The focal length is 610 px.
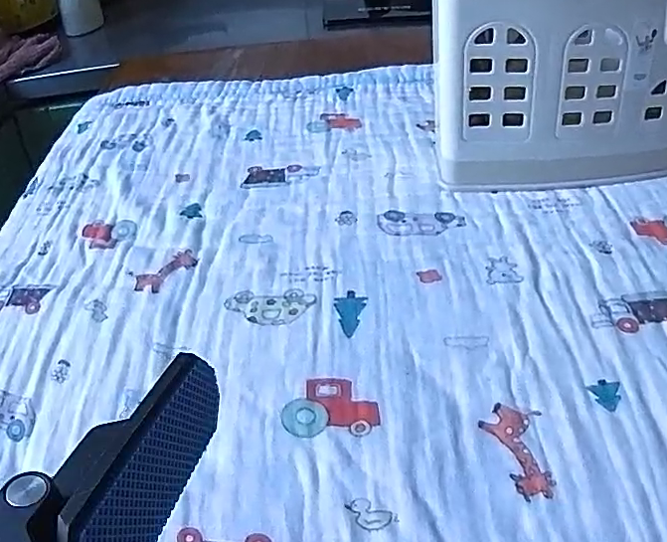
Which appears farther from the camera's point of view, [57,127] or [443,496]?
[57,127]

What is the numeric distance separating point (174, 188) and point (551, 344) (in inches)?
11.48

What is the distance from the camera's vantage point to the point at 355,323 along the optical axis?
0.325m

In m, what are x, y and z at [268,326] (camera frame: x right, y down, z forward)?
(-0.035, 0.030, 0.330)

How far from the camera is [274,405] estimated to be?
29.1cm

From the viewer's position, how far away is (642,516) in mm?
218

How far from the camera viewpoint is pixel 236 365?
31.3cm

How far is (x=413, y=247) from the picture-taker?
1.217 ft

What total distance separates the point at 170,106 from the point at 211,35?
0.232 metres

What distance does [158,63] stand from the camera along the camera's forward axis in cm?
64.7

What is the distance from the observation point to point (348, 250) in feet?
1.229

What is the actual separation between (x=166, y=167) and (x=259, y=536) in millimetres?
316

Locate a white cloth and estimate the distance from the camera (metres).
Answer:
(458,341), 0.307 metres

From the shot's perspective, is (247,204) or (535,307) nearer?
(535,307)

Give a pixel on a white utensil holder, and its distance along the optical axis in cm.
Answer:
(573, 83), 34.9 cm

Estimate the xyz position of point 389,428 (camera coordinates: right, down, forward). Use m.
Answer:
(0.023, 0.072, 0.274)

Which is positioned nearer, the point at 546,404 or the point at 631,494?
the point at 631,494

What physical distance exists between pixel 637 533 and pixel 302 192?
30.6cm

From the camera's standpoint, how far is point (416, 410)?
0.280 metres
